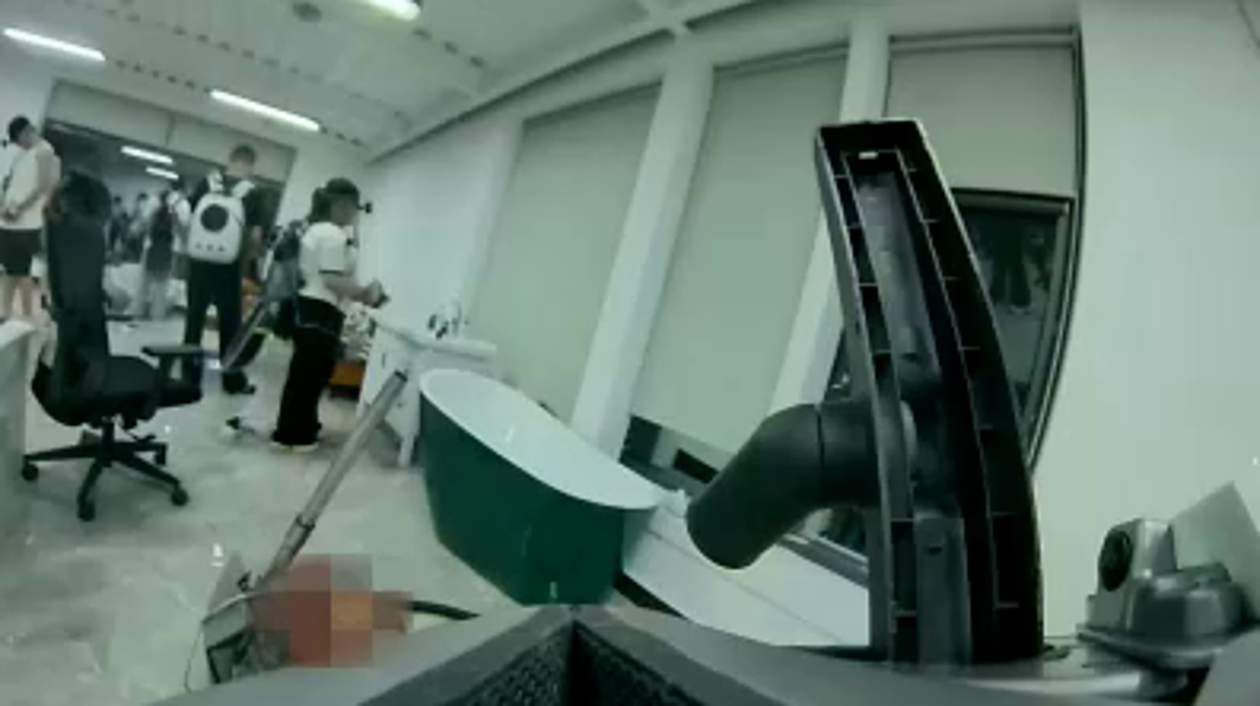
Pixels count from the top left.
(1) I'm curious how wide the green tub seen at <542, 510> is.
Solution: 97 cm
